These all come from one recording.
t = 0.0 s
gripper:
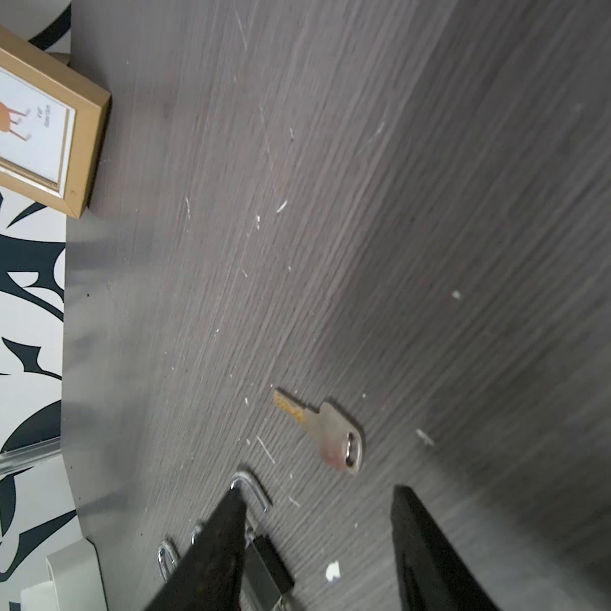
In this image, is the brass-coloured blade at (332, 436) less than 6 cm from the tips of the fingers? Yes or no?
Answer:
Yes
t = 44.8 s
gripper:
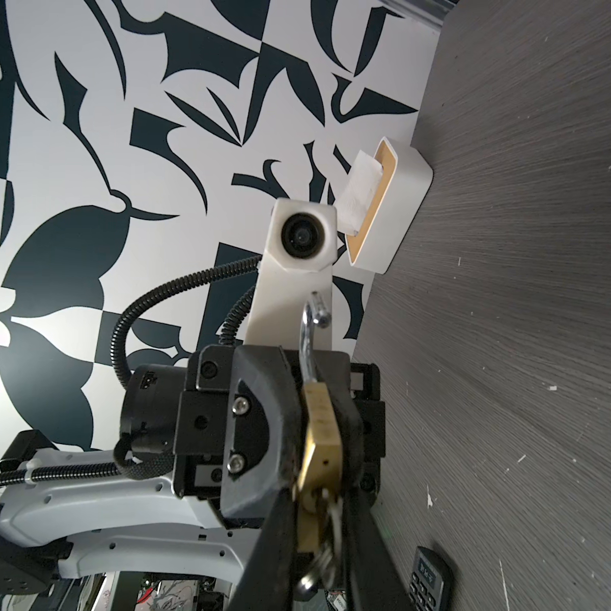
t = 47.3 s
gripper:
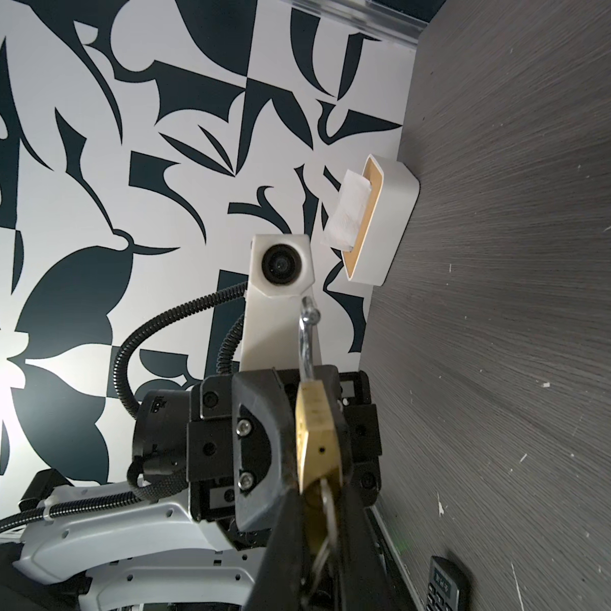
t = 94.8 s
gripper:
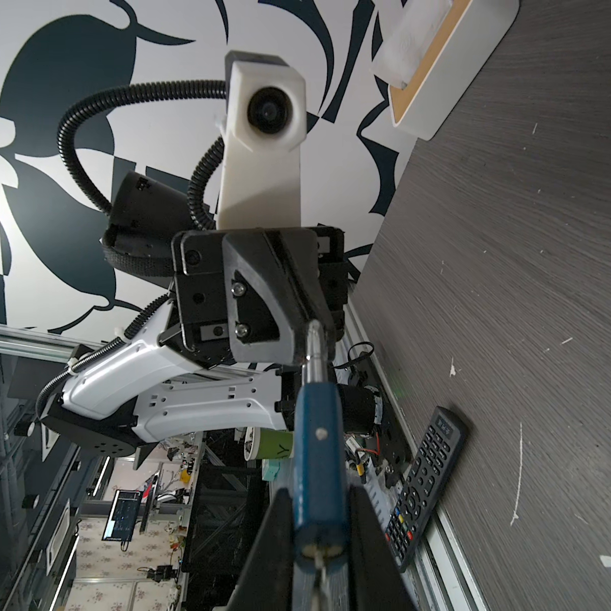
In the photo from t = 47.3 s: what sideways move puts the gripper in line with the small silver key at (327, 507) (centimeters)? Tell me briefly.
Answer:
Just about 0.3 cm to the right.
